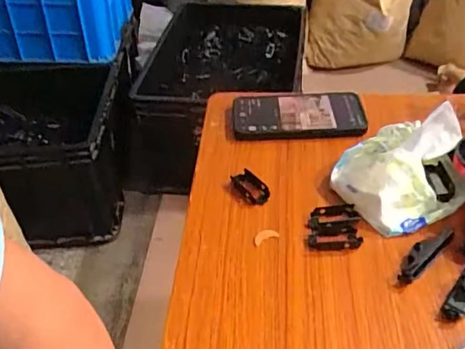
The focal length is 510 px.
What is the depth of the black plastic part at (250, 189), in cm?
54.7
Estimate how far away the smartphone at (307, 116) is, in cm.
63.9
